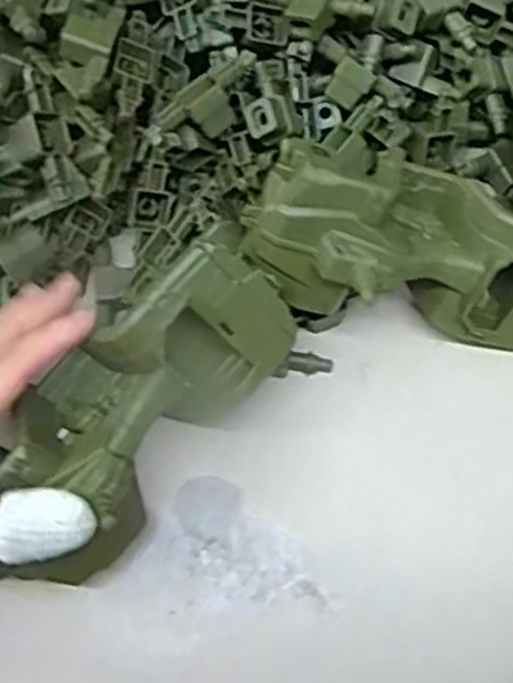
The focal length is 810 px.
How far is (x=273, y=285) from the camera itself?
38.4 cm

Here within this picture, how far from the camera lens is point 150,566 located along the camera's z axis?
41.8 cm

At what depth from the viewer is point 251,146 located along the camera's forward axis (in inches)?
17.36

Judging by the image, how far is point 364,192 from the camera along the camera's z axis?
358mm

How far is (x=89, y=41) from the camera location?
1.368 ft

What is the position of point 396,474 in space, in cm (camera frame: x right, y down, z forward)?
(7.4, 7.1, 42.8)

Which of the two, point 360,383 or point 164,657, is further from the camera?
point 360,383

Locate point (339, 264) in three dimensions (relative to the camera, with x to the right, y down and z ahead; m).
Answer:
(0.039, -0.036, 0.373)

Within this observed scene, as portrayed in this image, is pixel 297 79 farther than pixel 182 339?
Yes

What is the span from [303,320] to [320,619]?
0.508 feet

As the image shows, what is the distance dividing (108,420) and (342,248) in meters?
0.14

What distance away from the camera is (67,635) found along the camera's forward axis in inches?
16.09

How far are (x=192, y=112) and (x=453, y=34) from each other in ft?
0.51

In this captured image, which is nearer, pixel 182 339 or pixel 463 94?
pixel 182 339

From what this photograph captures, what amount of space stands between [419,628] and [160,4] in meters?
0.35

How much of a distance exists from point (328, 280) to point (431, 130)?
0.12 metres

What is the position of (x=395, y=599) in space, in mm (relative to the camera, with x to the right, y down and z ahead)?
(70, 130, 408)

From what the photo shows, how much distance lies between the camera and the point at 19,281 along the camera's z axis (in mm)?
422

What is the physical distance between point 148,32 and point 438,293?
21.0 cm

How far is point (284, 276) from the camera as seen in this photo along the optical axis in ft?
1.26

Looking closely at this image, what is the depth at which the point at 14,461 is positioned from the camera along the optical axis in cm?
35.3
